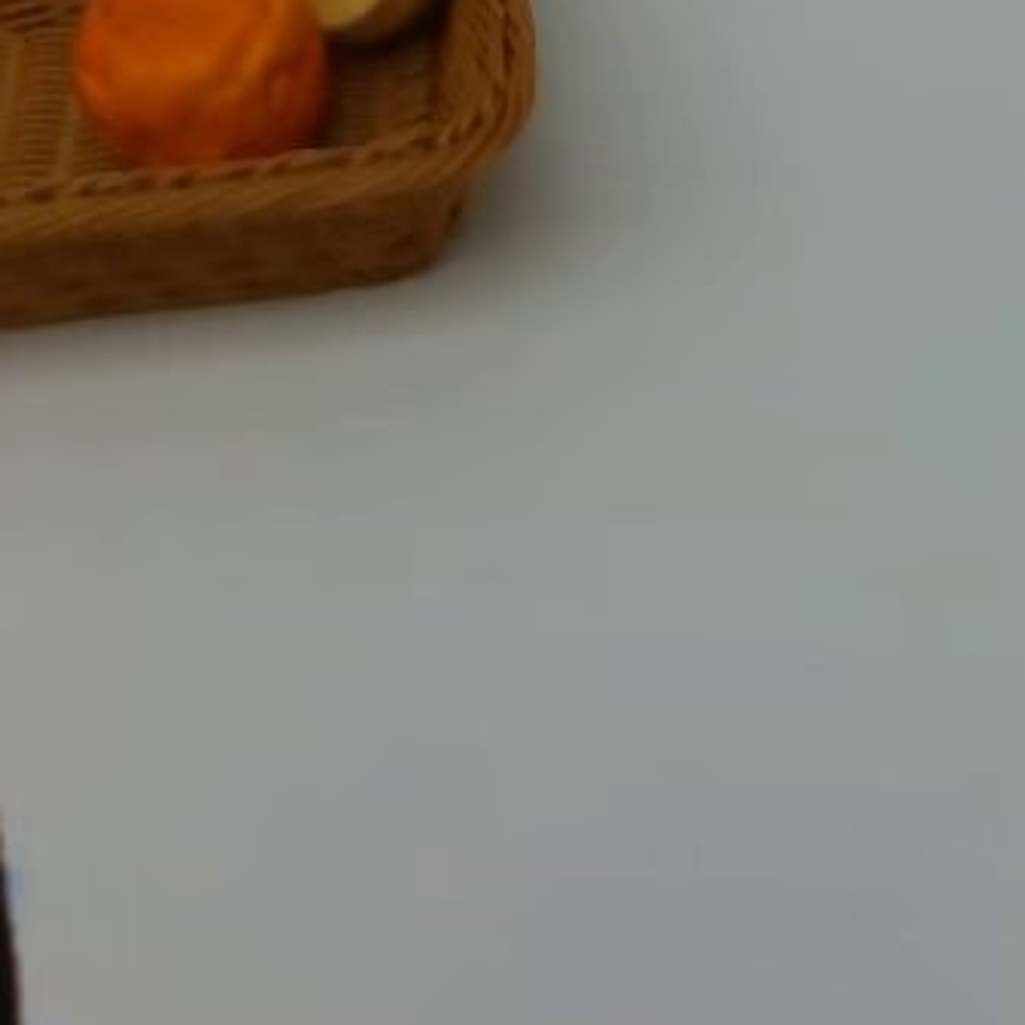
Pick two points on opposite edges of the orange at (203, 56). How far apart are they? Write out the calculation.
Actual size: about 7.3 cm
Edge pixels: (74, 56), (326, 56)
Apparent size = 326 - 74 = 252 px
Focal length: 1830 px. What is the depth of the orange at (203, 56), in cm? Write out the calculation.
Depth = focal length * actual size / apparent size = 1830 * 7.3 / 252 = 53.0 cm
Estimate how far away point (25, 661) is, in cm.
46.1
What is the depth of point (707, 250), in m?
0.55
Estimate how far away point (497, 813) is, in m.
0.42
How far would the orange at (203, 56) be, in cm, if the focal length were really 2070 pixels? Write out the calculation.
Depth = focal length * actual size / apparent size = 2070 * 7.3 / 252 = 60.0 cm
